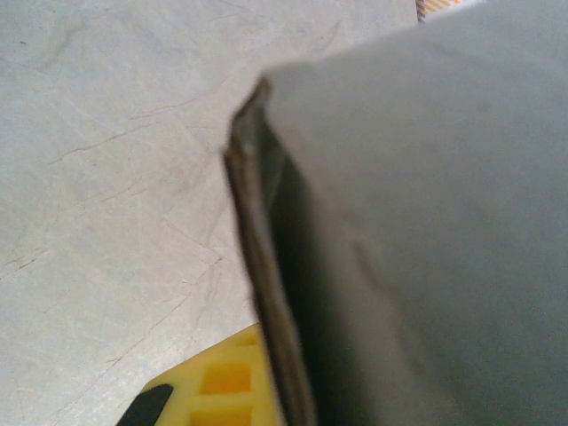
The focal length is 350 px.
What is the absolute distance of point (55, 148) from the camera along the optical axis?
189 mm

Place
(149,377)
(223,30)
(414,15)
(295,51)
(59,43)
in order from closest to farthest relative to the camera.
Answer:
(59,43) → (149,377) → (223,30) → (295,51) → (414,15)

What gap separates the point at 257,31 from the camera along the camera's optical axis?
29.8 centimetres

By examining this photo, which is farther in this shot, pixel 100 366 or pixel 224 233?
pixel 224 233

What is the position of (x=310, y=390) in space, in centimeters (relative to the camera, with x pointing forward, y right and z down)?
(6.2, 0.6, 3.2)

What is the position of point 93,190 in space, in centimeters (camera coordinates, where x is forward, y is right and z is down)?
(20.4, -10.9, -1.4)

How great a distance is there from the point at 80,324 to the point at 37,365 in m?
0.027

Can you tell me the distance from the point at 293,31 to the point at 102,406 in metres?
0.339

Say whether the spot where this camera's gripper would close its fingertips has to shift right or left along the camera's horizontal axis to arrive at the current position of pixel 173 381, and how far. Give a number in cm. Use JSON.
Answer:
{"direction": "left", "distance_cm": 2.0}

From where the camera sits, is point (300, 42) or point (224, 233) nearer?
point (224, 233)

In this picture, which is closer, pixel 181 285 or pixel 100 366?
pixel 100 366

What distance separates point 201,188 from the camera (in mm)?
259

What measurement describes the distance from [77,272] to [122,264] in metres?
0.025

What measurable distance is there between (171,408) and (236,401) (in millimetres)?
11

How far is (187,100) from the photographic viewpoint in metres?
0.250

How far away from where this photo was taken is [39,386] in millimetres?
185

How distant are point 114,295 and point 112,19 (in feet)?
0.556

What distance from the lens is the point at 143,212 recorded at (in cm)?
22.6

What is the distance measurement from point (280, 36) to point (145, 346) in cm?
28.0

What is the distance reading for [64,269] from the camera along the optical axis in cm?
19.3

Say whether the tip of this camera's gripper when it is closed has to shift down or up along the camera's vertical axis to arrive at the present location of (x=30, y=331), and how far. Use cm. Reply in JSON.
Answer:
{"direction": "down", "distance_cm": 2.7}

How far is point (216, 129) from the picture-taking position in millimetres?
268

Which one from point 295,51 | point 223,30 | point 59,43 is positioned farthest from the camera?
point 295,51

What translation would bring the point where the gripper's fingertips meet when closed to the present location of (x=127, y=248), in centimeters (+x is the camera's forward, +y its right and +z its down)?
(12.7, -9.7, -1.3)

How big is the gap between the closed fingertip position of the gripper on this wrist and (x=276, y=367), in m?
0.023

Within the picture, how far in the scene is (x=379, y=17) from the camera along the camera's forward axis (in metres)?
0.458

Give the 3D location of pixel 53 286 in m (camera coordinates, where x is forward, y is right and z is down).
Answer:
(0.189, -0.124, 0.040)
